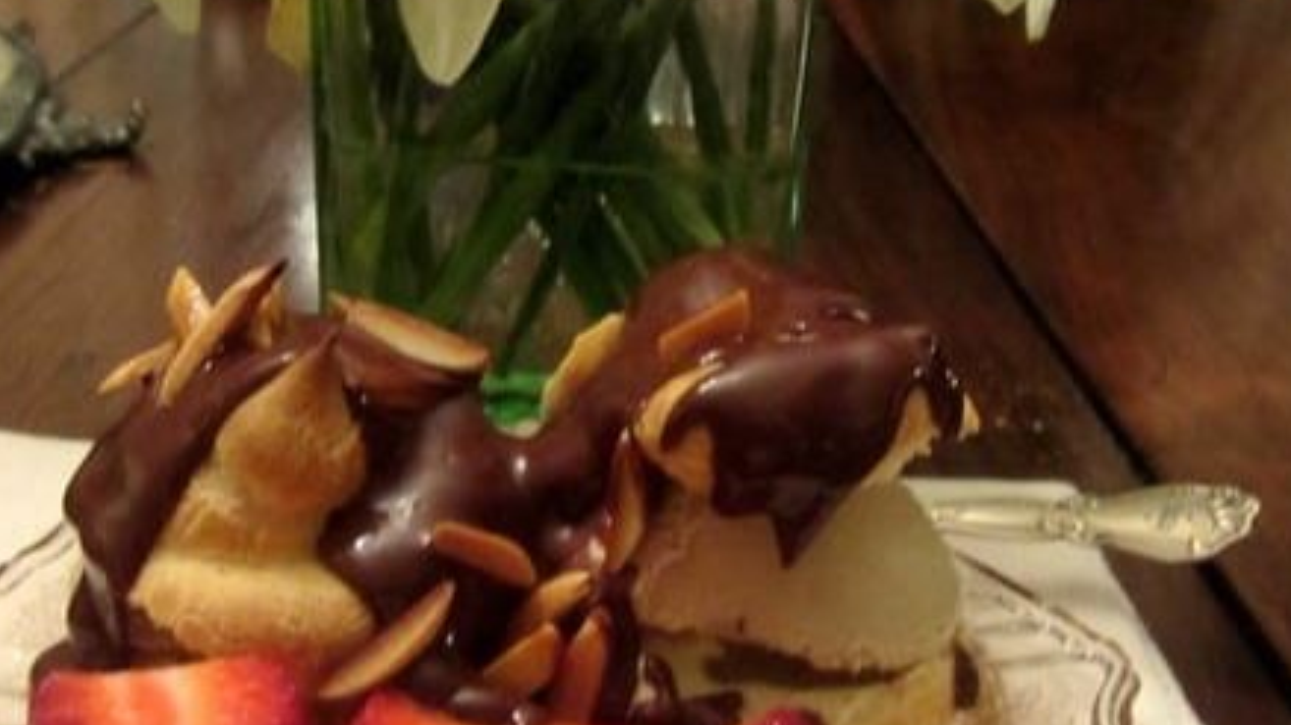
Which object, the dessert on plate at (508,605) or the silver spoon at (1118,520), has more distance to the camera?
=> The silver spoon.
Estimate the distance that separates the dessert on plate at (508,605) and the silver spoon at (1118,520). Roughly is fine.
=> 15 centimetres.
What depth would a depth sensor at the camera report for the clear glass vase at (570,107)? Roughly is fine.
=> 54 centimetres.
